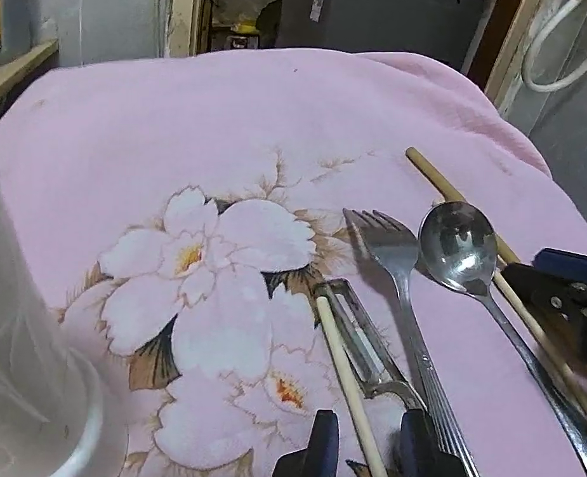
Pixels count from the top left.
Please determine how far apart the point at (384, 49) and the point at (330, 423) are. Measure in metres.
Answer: 1.162 m
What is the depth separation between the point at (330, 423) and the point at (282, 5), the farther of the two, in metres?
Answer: 1.196 m
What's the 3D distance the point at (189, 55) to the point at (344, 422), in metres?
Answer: 0.715 m
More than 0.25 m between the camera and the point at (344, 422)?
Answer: no
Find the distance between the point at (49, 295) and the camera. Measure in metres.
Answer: 0.147 m
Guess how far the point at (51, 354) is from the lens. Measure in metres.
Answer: 0.079 m
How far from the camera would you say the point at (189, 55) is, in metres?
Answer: 0.661 m
